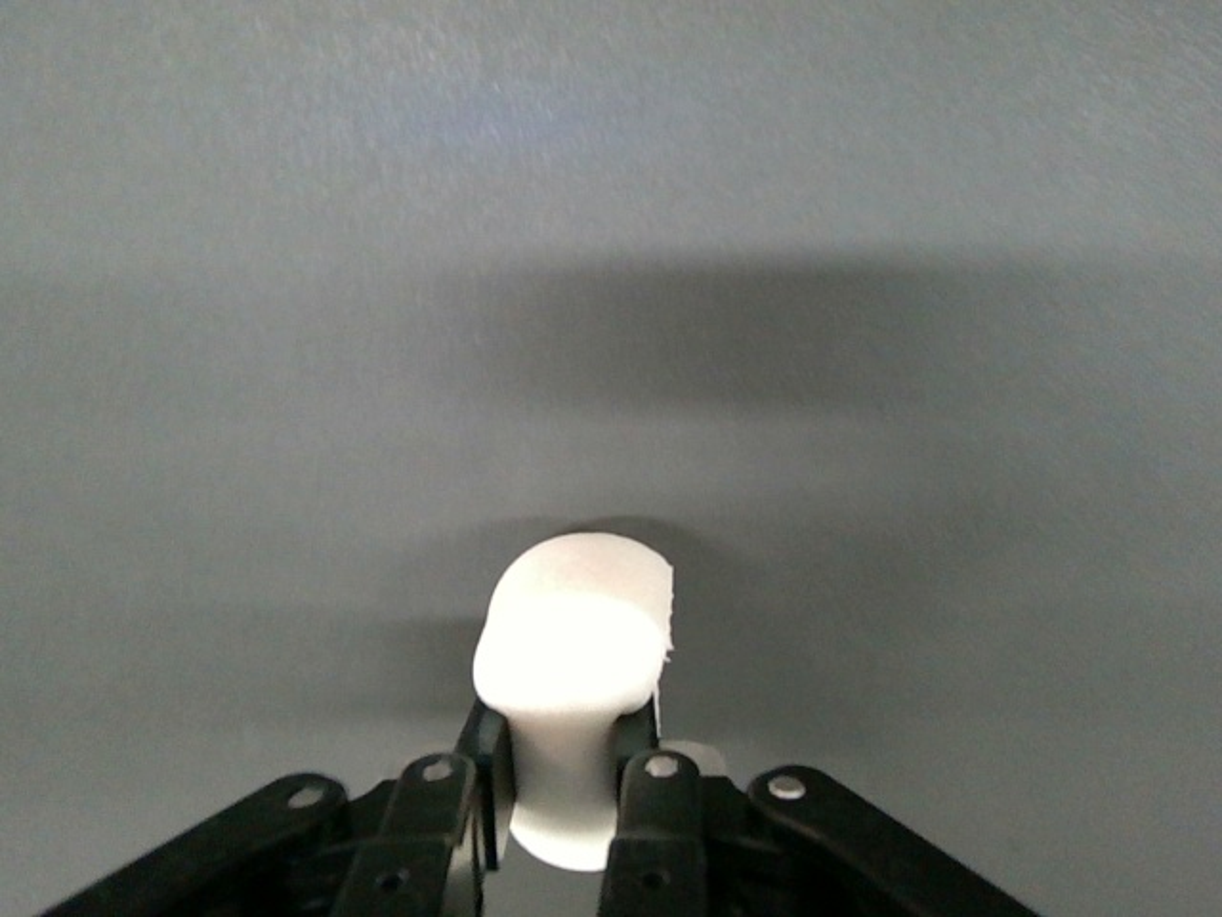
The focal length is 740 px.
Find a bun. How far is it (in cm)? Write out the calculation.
Location: (575, 660)
Edge pixels: (539, 858), (592, 533)
Apparent size = √((592 − 539)² + (858 − 533)²) = 329 px
Real size ≈ 6.6 cm
Depth = focal length × real size ÷ apparent size = 740 × 6.6 ÷ 329 = 14.8 cm
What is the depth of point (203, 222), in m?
0.152
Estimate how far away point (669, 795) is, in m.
0.112
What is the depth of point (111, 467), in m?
0.171
